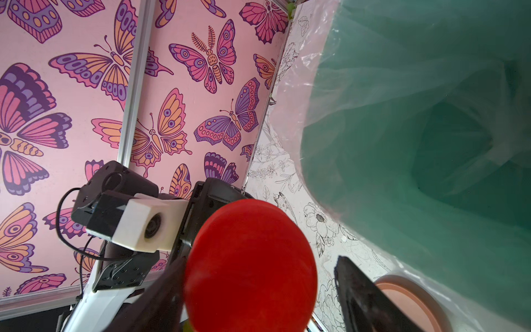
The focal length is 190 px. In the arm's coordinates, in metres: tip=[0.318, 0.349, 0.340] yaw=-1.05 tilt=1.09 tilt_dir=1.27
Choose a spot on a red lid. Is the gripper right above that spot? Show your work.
Red lid: at (250, 267)
Going straight down, the gripper lands at: (262, 269)
Offset right in the picture ≈ 0.006 m (measured in the arm's xy plane; from this camera angle, the point appears left of the landing spot)
Offset up in the picture ≈ 0.004 m
Picture right, in the arm's axes = (cos(yaw), sin(yaw)) = (cos(-1.05), sin(-1.05)) = (0.498, -0.867)
Picture up, in the arm's axes = (-sin(yaw), cos(yaw)) = (0.867, 0.498)
Move = offset right * picture right + offset up * picture up = 0.006 * (0.498, -0.867) + 0.004 * (0.867, 0.498) = (0.006, -0.003) m
New position = tip + move = (0.318, 0.349) + (0.006, -0.003) = (0.324, 0.346) m
Length of the move = sqrt(0.006^2 + (-0.003)^2) = 0.007 m
Lined up (within 0.02 m)? 0.007 < 0.02, so yes
